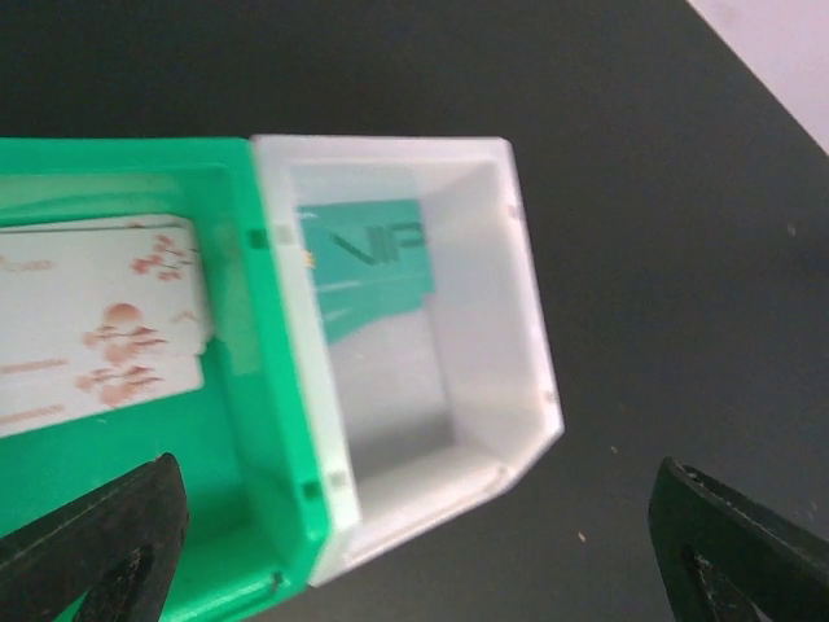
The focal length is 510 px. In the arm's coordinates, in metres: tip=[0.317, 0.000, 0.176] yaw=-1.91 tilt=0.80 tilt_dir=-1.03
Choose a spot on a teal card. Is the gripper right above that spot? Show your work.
Teal card: at (369, 268)
Where the gripper would land: (263, 440)
Gap right in the image ~ 0.065 m
Gap up in the image ~ 0.080 m
Image right, in the arm's axes = (cos(yaw), sin(yaw)) = (cos(-1.91), sin(-1.91)) = (-0.333, -0.943)
Image up, in the arm's axes = (-sin(yaw), cos(yaw)) = (0.943, -0.333)
Move = gap right * image right + gap up * image up = 0.065 * (-0.333, -0.943) + 0.080 * (0.943, -0.333) = (0.054, -0.088) m
Goal = tip + move = (0.317, 0.000) + (0.054, -0.088) = (0.371, -0.088) m
Distance to move = sqrt(0.054**2 + (-0.088)**2) = 0.103 m
Lined up (within 0.02 m)? 0.103 >= 0.02, so no
